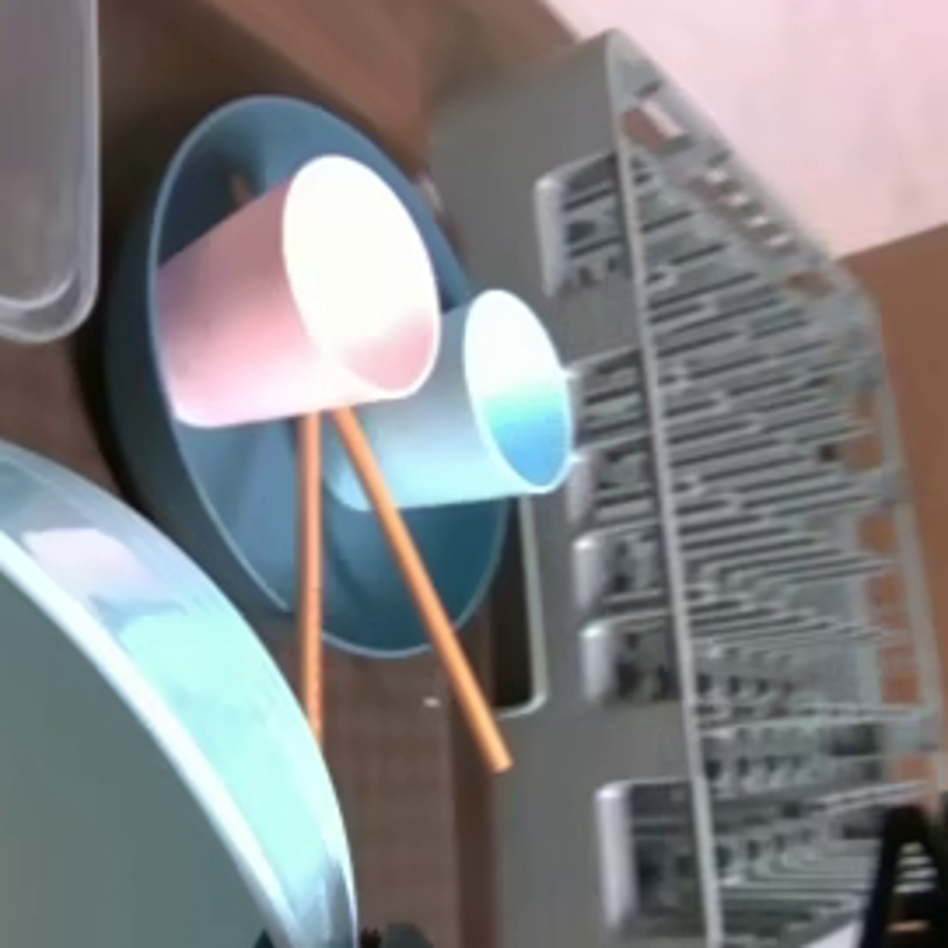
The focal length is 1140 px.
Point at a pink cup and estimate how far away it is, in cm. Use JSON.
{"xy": [295, 323], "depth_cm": 32.5}
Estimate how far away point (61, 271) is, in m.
0.247
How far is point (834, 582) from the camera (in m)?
0.868
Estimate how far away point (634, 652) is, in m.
0.487
